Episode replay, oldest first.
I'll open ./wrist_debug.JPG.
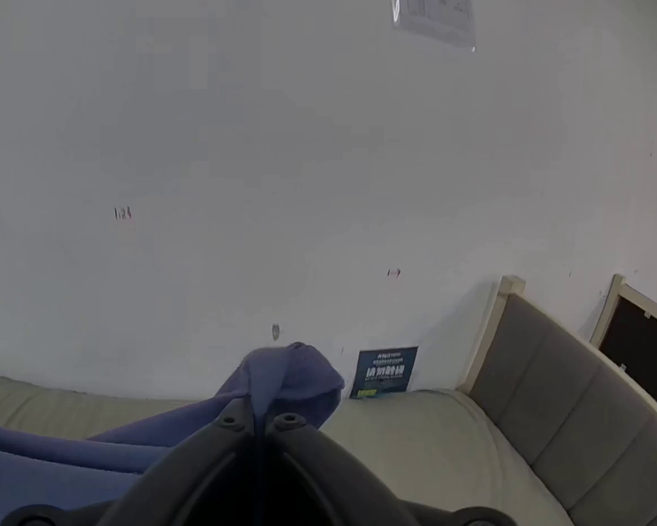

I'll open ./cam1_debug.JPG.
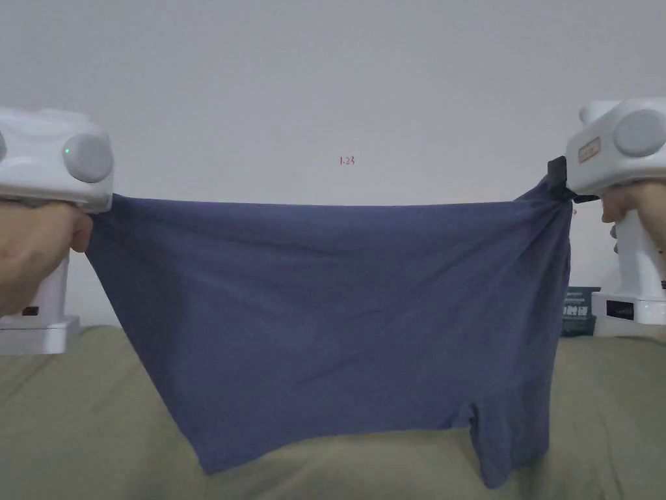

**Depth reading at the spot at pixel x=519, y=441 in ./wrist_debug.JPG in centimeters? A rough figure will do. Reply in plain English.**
Its depth is about 61 cm.

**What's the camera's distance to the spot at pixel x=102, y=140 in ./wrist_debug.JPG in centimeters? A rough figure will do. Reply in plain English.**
I'd estimate 49 cm.

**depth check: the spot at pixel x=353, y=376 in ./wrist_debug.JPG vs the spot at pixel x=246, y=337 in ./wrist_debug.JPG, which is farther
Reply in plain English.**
The spot at pixel x=353, y=376 in ./wrist_debug.JPG is farther.

